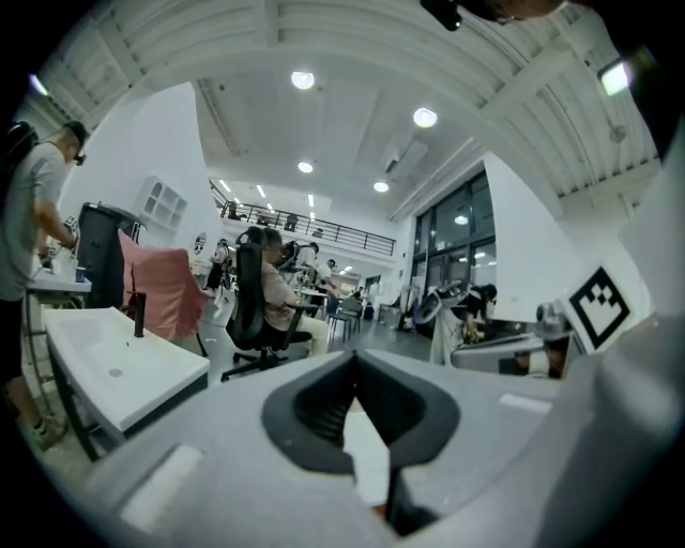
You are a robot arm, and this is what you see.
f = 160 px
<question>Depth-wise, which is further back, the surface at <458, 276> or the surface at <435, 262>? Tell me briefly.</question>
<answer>I think the surface at <435, 262>.</answer>
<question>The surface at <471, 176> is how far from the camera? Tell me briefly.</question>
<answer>Its depth is about 3.44 m.</answer>
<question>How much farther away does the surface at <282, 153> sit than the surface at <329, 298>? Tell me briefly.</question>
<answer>The gap is 2.29 m.</answer>
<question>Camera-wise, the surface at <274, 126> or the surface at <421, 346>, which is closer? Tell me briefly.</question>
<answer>Pretty sure it's the surface at <421, 346>.</answer>
